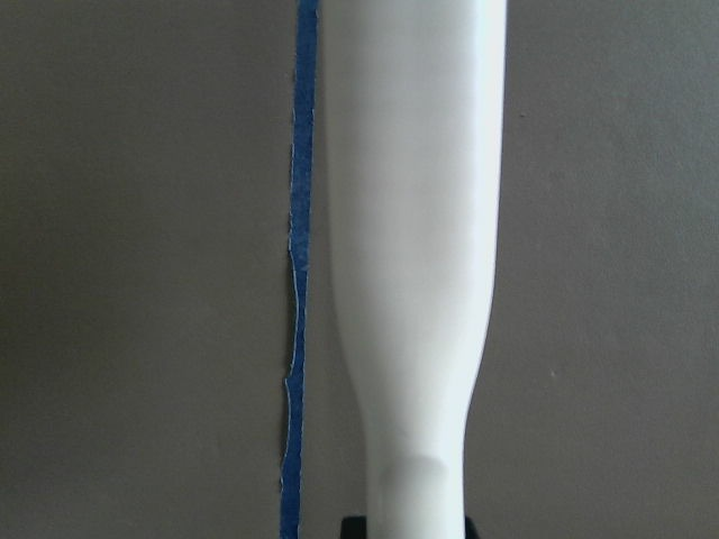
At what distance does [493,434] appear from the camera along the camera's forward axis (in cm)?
25.2

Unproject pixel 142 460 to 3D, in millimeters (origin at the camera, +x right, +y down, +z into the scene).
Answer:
(-116, 103, 275)

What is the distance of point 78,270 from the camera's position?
26.9 centimetres

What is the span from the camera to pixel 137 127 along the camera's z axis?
0.26 m

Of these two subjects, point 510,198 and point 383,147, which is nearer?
point 383,147

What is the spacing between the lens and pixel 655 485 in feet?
0.80

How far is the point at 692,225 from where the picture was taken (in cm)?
23.2

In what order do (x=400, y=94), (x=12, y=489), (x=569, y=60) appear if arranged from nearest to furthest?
(x=400, y=94) < (x=569, y=60) < (x=12, y=489)

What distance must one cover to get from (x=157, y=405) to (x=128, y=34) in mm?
188

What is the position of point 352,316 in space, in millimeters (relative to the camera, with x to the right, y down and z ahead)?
(-2, 10, 111)

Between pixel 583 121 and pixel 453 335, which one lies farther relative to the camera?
pixel 583 121

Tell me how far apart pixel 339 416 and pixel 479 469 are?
0.240 feet

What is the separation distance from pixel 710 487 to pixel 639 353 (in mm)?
73

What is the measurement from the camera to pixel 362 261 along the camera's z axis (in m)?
0.11

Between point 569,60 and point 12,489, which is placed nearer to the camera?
point 569,60

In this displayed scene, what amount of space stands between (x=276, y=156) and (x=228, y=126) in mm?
28

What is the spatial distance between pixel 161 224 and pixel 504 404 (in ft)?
0.63

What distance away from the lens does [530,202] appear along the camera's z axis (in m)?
0.24

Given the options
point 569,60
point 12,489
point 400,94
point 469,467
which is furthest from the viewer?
point 12,489

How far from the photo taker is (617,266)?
238mm

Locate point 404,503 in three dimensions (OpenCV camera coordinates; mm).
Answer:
(9, 48, 105)

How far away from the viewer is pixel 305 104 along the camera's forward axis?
0.25 meters

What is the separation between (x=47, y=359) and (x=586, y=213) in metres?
0.28
